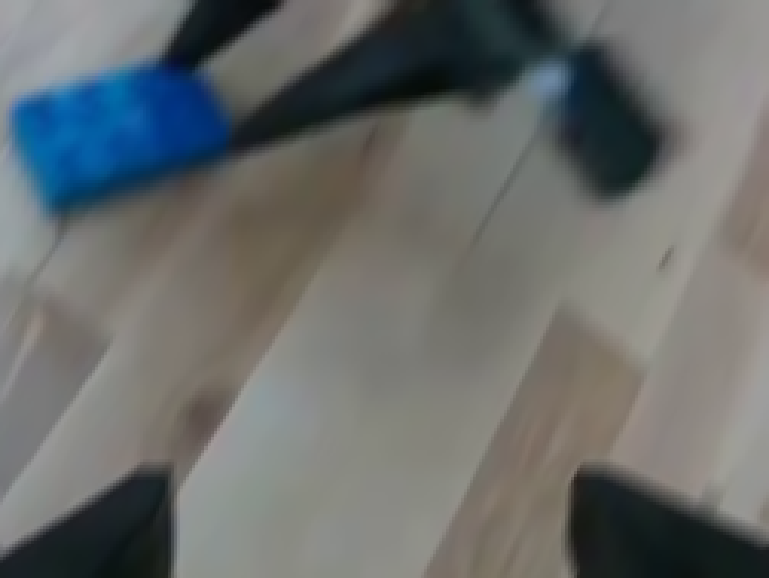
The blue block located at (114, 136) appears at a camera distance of 11 inches.
